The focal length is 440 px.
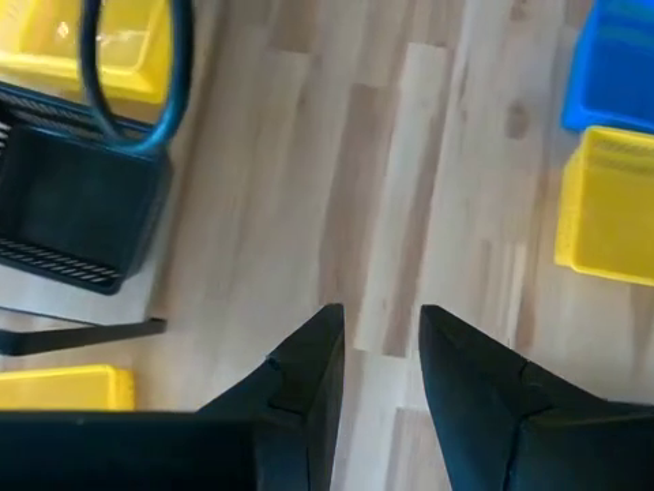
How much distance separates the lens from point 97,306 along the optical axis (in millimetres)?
333

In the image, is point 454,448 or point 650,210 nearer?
point 454,448

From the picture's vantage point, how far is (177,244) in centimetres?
37.9

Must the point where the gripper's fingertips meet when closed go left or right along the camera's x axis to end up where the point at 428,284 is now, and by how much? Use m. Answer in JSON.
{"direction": "right", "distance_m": 0.070}

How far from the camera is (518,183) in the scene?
37.9 centimetres

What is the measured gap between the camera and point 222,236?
0.38 metres

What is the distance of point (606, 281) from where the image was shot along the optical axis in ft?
1.20

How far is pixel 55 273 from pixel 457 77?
35.4 centimetres

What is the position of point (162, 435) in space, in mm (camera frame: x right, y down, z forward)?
(-13, 15, 34)

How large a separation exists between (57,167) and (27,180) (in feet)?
0.08

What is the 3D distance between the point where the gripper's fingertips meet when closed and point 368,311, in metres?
0.26

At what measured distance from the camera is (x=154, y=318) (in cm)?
36.6

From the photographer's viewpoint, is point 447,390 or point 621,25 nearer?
point 447,390

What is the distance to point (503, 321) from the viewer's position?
14.37 inches

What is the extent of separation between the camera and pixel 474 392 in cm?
7.1

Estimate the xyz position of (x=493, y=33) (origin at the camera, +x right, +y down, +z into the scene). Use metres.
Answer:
(0.153, -0.195, 0.397)

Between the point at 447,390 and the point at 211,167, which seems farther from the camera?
the point at 211,167

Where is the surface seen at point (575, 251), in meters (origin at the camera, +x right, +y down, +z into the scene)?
(0.185, 0.005, 0.317)

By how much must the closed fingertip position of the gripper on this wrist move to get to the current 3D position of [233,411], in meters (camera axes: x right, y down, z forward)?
(-0.028, 0.002, -0.051)

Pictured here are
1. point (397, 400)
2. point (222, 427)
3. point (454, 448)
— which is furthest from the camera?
point (397, 400)

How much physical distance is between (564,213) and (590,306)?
0.08 metres

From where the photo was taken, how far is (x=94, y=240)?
1.182 ft

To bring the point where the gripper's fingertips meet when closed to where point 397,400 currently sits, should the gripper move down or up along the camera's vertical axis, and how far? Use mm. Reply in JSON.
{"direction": "down", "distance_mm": 107}

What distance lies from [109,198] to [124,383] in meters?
0.15

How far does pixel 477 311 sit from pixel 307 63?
26.4 cm

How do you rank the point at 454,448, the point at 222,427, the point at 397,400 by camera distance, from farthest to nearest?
the point at 397,400 → the point at 454,448 → the point at 222,427

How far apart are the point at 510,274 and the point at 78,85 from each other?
15.17 inches
